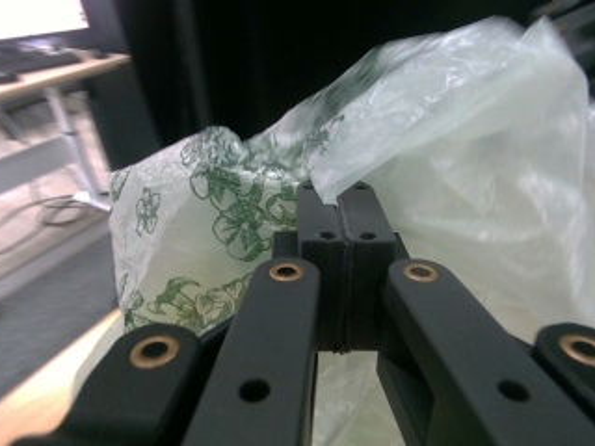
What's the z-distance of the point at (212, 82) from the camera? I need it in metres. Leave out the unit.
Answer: 1.625
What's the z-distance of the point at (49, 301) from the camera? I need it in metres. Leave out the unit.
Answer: 1.512
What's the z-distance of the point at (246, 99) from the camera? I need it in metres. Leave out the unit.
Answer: 1.700
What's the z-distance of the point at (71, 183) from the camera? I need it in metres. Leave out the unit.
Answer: 2.285
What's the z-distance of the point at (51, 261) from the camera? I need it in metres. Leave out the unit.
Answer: 1.720
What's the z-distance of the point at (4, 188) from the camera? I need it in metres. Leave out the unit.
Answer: 1.721
